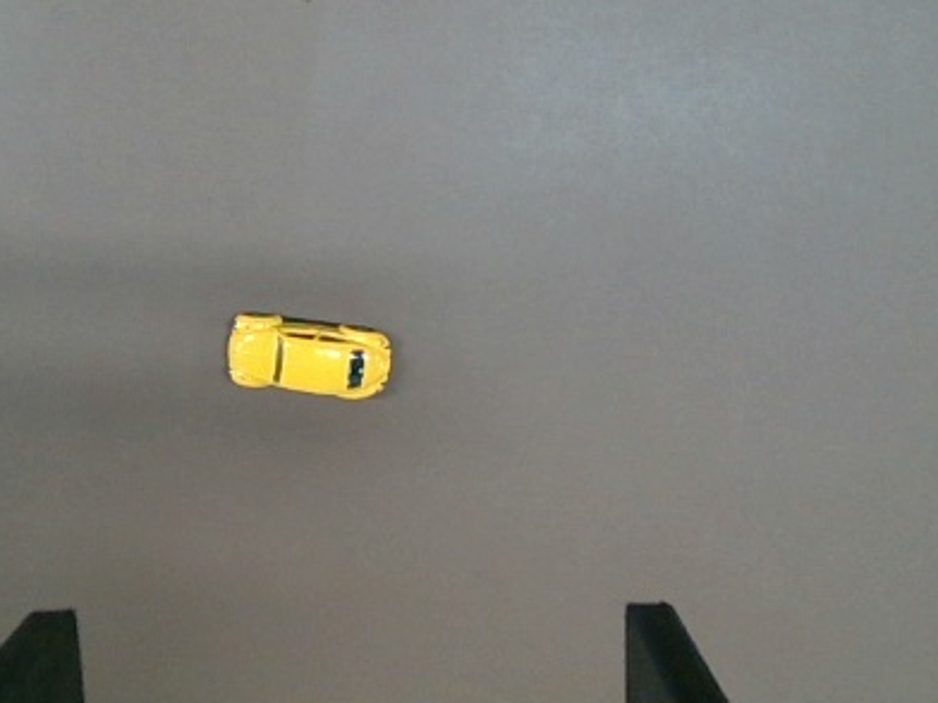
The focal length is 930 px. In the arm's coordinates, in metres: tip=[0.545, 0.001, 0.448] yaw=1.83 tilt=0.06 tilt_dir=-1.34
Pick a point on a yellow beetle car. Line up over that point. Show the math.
Yellow beetle car: at (312, 357)
Spot straight below the gripper: (438, 295)
Gap right in the image ≈ -0.077 m
Gap up in the image ≈ -0.033 m
Image right, in the arm's axes = (cos(yaw), sin(yaw)) = (cos(1.83), sin(1.83)) = (-0.256, 0.967)
Image up, in the arm's axes = (-sin(yaw), cos(yaw)) = (-0.967, -0.256)
Move = gap right * image right + gap up * image up = -0.077 * (-0.256, 0.967) + (-0.033) * (-0.967, -0.256) = (0.052, -0.066) m
Target = tip + move = (0.545, 0.001) + (0.052, -0.066) = (0.597, -0.065) m
Length of the move = sqrt(0.052^2 + (-0.066)^2) = 0.084 m
Lined up before the move (within 0.02 m)? 0.084 >= 0.02, so no
